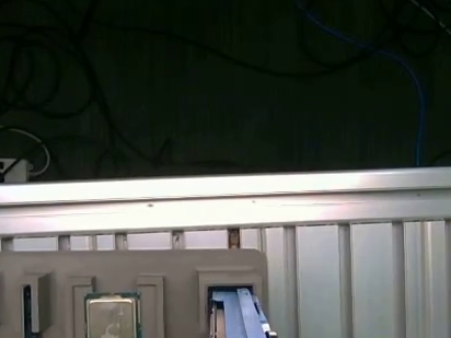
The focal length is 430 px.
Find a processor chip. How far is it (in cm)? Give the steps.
Pixel: (111, 313)
Edge pixels: (85, 320), (138, 320)
Apparent size = 138 − 85 = 53 px
Physical size ≈ 3.5 cm
Depth = focal length × physical size / apparent size = 430 × 3.5 / 53 = 28.4 cm
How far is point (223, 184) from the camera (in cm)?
30.8
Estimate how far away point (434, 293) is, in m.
0.318
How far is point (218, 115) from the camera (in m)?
1.140
